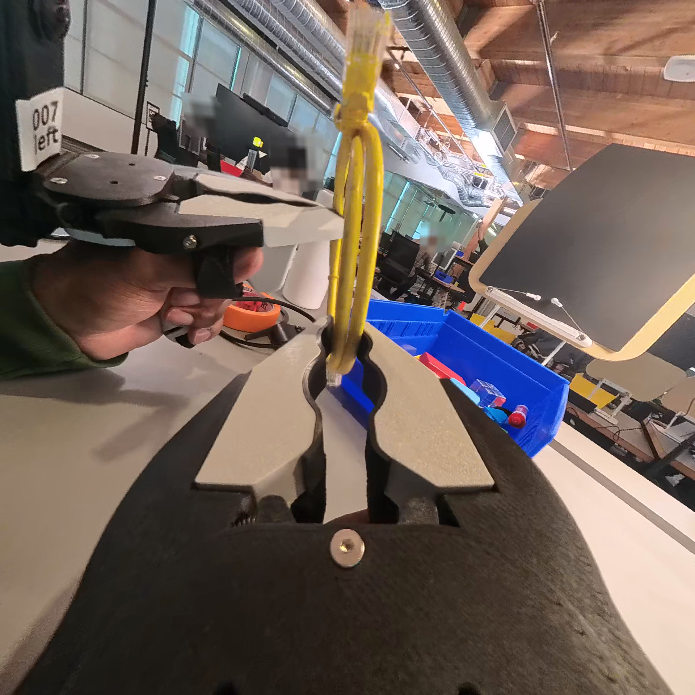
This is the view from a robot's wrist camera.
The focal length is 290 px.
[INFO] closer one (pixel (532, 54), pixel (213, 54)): pixel (532, 54)
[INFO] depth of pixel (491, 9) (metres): 3.115
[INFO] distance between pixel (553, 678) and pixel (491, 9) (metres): 5.013
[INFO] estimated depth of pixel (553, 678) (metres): 0.038
